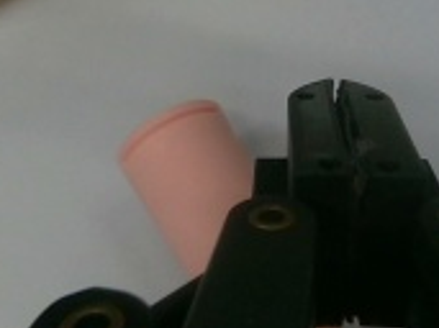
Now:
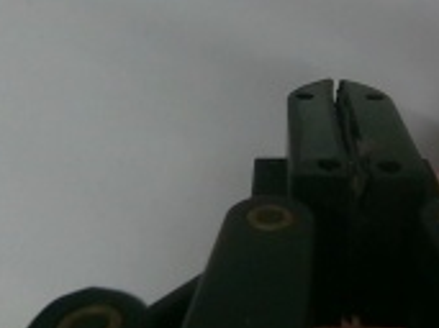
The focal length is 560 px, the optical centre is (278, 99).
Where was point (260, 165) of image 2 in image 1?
on the gripper
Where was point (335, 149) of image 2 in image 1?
on the gripper
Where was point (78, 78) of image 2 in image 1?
out of view
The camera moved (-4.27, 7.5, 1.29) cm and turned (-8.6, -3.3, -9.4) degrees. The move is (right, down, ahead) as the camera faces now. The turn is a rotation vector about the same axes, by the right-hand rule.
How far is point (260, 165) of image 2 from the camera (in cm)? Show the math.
Same point in image 1: it moves with the camera, so can't triangulate
Estimated depth ≈ 9.3 cm
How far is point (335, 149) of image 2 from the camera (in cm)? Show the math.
Same point in image 1: it moves with the camera, so can't triangulate
Estimated depth ≈ 8.3 cm
